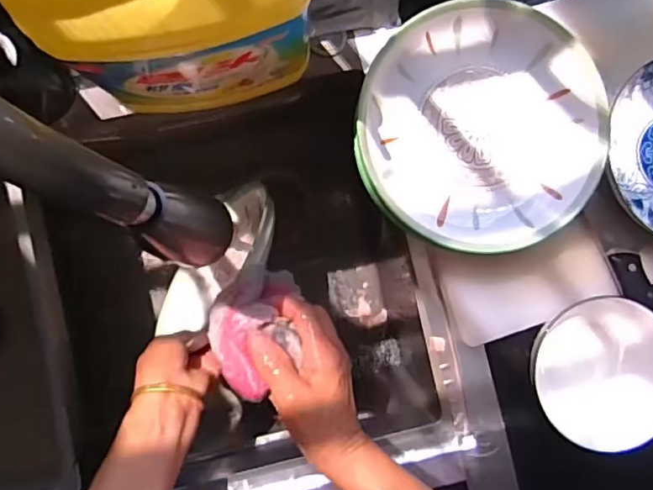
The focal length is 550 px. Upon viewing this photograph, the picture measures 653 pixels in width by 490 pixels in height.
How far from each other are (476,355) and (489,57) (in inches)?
11.04

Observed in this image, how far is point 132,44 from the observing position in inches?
13.09

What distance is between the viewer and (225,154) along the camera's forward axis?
2.251 feet

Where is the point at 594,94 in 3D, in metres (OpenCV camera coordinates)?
(0.224, -0.126, 0.448)

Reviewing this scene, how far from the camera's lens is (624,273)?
0.51 meters

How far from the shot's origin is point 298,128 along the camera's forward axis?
2.247 ft

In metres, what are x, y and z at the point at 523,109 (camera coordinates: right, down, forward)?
(0.171, -0.118, 0.469)

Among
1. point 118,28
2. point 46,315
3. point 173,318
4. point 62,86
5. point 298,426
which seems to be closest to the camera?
point 118,28

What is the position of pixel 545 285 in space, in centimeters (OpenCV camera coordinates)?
(20.7, 3.7, 52.3)

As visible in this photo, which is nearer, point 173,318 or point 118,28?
point 118,28

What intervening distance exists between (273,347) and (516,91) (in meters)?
0.30

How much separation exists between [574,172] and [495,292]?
0.457 ft

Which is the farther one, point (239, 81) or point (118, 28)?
point (239, 81)

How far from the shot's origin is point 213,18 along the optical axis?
1.023 feet

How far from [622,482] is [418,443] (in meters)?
1.29

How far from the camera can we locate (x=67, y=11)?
0.32m

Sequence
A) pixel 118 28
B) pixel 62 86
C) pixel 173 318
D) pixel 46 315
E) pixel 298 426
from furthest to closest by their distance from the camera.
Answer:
pixel 173 318 > pixel 46 315 > pixel 62 86 > pixel 298 426 > pixel 118 28

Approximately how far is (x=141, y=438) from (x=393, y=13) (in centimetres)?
44.1

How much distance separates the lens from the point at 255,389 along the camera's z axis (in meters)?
0.46

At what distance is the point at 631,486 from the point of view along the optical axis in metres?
1.51

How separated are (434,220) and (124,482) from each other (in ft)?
1.00

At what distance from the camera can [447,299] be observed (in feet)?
1.77

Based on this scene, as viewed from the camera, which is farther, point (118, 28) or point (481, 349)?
point (481, 349)
